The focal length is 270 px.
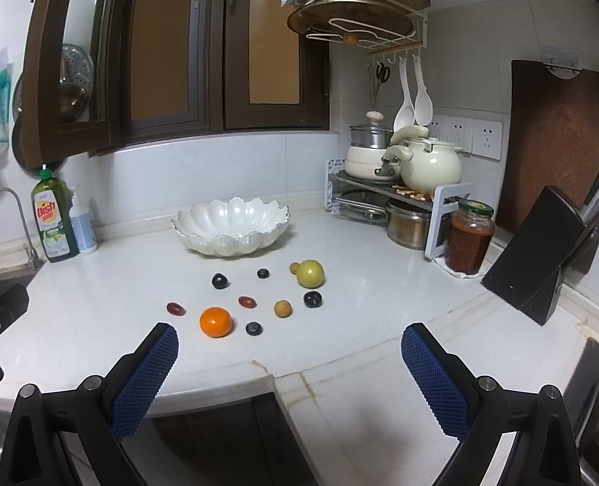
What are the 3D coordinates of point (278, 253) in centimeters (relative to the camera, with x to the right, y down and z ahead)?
(-4.5, 2.3, 59.8)

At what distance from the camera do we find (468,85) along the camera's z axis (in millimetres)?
503

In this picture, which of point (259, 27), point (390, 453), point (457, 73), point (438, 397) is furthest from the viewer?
point (259, 27)

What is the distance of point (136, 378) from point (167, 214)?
74.5cm

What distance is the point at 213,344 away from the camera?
13.47 inches

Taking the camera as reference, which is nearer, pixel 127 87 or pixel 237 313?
pixel 237 313

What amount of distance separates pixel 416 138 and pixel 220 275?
50.8 centimetres

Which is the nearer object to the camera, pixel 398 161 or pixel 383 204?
pixel 398 161

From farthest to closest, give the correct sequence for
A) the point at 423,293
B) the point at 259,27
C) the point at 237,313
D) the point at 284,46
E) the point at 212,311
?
the point at 284,46
the point at 259,27
the point at 423,293
the point at 237,313
the point at 212,311

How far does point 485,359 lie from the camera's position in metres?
0.297

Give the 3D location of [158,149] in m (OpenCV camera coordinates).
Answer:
(-0.385, -0.258, 0.648)

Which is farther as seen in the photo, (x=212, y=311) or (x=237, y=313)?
(x=237, y=313)

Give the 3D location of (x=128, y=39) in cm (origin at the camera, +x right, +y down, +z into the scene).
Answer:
(-54.4, -66.3, 56.6)

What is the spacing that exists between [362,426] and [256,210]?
60.7 centimetres

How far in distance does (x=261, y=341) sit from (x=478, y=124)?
0.665 m

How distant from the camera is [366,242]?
660 mm

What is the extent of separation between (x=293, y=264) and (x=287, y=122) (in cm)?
53.1

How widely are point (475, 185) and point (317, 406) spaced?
61.7 cm

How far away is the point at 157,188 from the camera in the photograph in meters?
0.689

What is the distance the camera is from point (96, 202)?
622 millimetres

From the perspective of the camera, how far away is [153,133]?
73.6 cm

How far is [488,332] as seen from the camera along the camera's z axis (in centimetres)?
34.6

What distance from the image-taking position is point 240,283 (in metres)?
0.486
